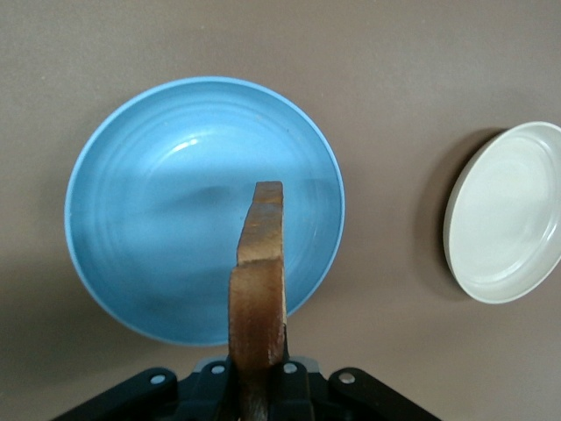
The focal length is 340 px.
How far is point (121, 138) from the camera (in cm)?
22.2
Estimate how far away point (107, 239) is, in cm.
23.6
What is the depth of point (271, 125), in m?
0.262
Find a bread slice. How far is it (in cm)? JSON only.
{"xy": [260, 281], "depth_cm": 11.5}
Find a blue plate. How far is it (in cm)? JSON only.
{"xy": [131, 210], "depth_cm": 24.0}
